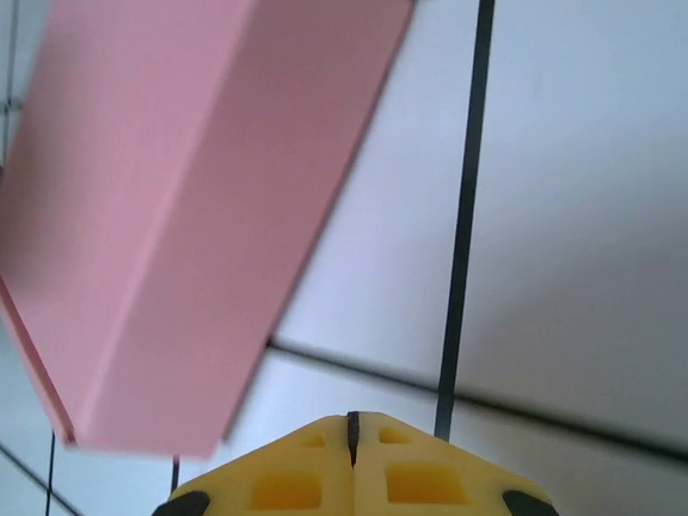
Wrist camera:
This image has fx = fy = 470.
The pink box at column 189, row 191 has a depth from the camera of 10.8 centimeters.
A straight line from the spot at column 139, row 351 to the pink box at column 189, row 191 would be 4.5 centimeters long.
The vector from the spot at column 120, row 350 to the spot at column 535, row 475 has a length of 10.2 centimeters.
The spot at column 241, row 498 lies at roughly 6.2 centimeters from the camera.
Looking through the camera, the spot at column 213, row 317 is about 12.7 centimeters away.
